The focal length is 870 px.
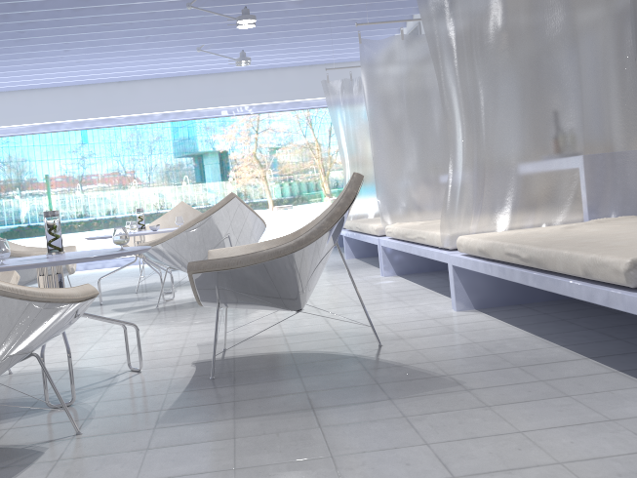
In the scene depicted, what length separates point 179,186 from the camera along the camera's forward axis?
1330 cm

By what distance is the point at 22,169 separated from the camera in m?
13.1

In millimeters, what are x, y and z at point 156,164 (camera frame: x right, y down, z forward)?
(-2486, -1146, 13259)

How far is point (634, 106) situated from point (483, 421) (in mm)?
2822

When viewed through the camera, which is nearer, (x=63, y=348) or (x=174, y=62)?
(x=63, y=348)

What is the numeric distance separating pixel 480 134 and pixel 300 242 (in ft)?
5.46

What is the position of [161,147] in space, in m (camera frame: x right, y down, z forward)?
(-2.41, -1.40, 13.26)

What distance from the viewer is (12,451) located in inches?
103

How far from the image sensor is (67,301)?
2480 mm

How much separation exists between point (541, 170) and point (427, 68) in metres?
2.38

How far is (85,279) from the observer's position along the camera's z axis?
32.4ft

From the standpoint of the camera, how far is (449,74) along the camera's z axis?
14.9ft

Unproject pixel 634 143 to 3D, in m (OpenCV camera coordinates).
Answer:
(1.70, -0.51, 4.66)

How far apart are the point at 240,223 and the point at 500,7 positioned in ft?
7.68

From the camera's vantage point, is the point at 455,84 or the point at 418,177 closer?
the point at 455,84

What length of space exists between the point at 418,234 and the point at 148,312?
1929mm

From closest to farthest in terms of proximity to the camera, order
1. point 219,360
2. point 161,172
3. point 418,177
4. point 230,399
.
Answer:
point 230,399 < point 219,360 < point 418,177 < point 161,172

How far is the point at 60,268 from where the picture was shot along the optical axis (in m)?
3.48

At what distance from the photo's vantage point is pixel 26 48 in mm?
8895

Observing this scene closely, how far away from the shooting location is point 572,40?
4545 millimetres

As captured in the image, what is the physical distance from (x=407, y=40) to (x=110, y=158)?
7.53m

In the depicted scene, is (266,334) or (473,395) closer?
(473,395)

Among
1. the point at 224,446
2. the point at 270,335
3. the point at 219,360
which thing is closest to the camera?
the point at 224,446
